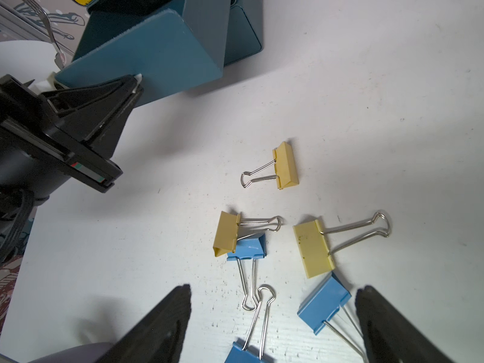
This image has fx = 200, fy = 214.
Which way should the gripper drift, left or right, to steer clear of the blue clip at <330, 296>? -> Left.
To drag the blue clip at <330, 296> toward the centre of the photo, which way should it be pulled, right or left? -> Left.
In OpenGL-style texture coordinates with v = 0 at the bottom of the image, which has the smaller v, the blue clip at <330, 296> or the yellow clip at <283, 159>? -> The blue clip.
